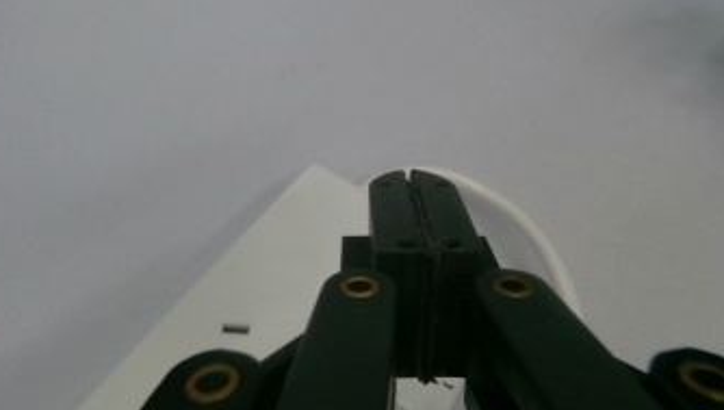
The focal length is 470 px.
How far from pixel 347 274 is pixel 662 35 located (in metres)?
0.365

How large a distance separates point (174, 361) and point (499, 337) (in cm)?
10.3

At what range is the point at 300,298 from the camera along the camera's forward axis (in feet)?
0.496

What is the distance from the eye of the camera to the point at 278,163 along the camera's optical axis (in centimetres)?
21.3

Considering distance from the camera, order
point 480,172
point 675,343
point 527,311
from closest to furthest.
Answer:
point 527,311, point 675,343, point 480,172

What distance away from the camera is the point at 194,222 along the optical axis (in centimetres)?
18.9

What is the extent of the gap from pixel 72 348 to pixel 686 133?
1.048ft

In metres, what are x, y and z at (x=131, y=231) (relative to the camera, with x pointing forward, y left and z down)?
(0.182, 0.090, 0.010)

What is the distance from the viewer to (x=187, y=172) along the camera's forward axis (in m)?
0.202

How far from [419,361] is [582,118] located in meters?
0.227

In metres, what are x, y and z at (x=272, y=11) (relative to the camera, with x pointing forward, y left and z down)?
(0.281, 0.055, -0.117)

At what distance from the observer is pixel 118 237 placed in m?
0.180

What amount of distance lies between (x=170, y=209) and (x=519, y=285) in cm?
15.5

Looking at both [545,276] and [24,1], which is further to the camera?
[24,1]

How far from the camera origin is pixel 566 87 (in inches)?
11.03

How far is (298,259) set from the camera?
15.9 cm

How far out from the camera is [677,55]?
0.322 metres

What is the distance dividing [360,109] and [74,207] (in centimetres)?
13.6

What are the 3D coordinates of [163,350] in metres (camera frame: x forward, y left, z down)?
(0.136, 0.057, 0.041)

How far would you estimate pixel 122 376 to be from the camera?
0.130 metres

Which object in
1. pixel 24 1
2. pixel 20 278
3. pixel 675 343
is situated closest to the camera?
pixel 20 278

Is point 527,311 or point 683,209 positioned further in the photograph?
point 683,209

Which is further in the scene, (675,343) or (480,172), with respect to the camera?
(480,172)
